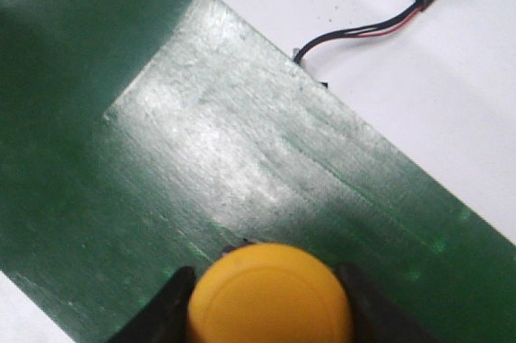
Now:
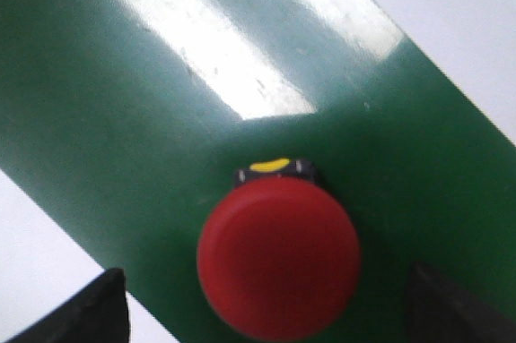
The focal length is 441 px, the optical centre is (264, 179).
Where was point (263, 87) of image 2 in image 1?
hidden
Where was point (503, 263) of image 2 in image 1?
out of view
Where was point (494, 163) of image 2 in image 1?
out of view
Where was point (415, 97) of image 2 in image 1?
out of view
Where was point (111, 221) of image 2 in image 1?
out of view
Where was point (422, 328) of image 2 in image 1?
on the gripper
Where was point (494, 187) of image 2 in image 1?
out of view
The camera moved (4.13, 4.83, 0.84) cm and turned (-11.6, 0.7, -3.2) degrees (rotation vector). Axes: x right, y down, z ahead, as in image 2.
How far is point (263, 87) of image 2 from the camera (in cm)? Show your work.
Same point in image 1: hidden, so can't triangulate
Estimated depth ≈ 17.2 cm
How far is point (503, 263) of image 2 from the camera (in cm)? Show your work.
Same point in image 1: out of view, so can't triangulate
Estimated depth ≈ 17.4 cm
